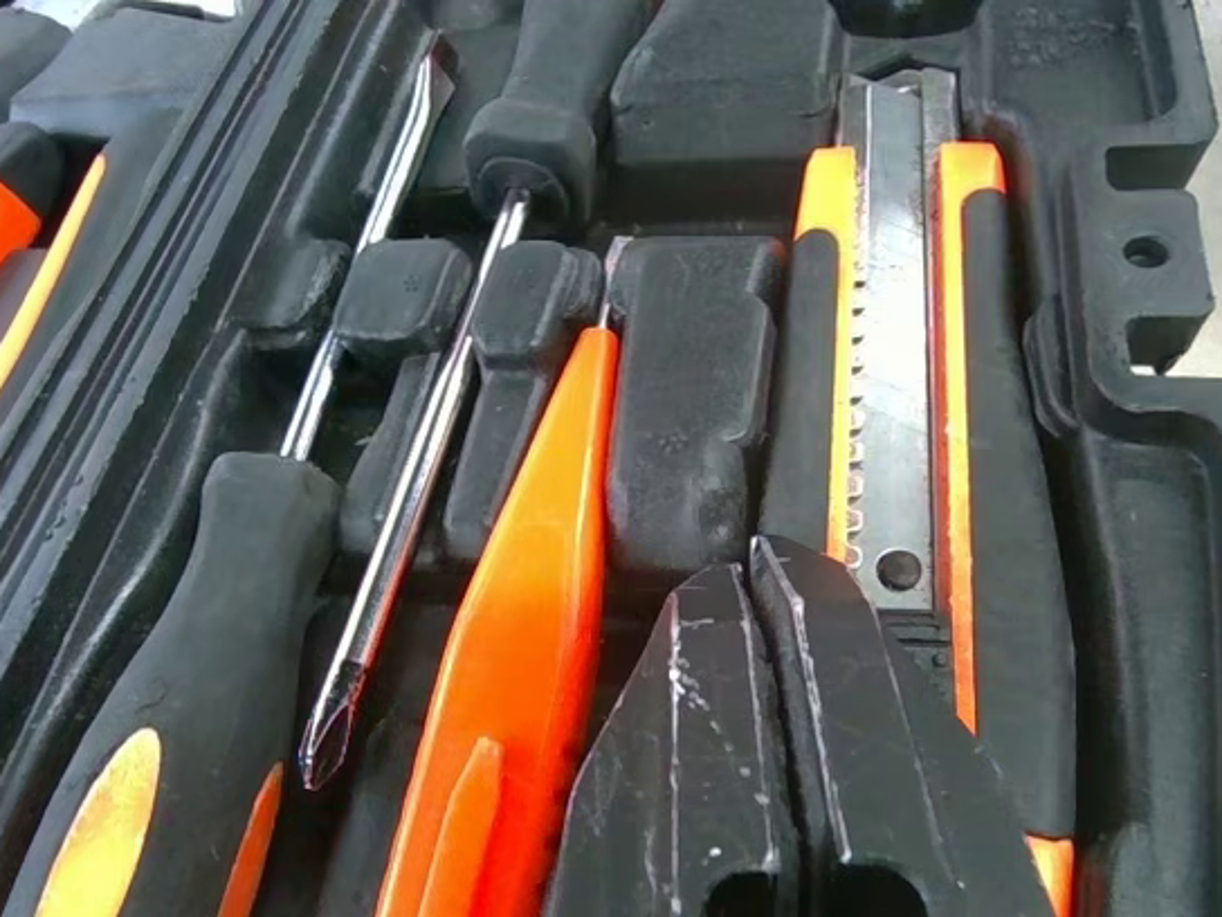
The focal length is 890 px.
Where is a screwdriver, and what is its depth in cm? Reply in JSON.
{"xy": [124, 915], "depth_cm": 8.6}
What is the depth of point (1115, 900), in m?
0.08
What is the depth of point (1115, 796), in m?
0.08
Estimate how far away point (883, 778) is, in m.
0.06
